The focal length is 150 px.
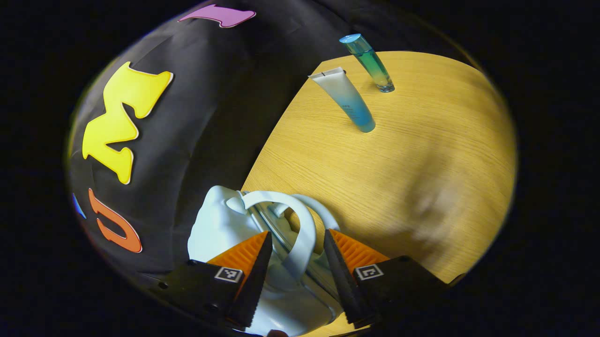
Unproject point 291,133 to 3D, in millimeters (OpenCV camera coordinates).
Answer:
(-20, -122, 408)

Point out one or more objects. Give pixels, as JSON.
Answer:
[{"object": "blue-green bottle", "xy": [369, 62]}, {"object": "wooden table", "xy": [422, 154]}, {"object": "white-to-blue tube", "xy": [346, 99]}]

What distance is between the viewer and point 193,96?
29.4 cm

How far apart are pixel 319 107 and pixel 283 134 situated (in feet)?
0.45

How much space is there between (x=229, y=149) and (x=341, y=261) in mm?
447

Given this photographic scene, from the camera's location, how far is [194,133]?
0.34 meters

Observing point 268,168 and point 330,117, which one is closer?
point 330,117

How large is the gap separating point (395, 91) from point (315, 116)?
0.22 m

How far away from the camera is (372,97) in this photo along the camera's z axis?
0.850ft

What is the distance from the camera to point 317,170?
289 mm

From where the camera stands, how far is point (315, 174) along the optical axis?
287 millimetres

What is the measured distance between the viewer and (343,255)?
0.269 feet

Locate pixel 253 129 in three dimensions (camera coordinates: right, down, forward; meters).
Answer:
(-0.144, -0.151, 0.449)

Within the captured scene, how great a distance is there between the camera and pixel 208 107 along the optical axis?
0.34 meters

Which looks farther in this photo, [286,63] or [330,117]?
[286,63]

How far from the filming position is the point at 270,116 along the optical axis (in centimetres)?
46.4

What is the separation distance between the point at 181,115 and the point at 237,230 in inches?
15.51
